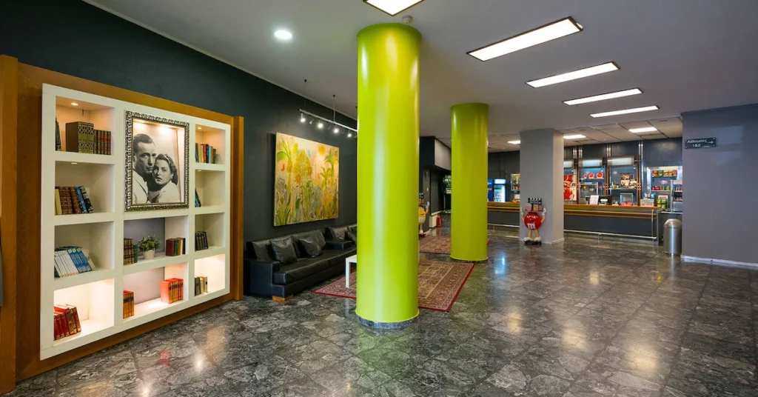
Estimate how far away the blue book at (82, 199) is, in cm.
325.7
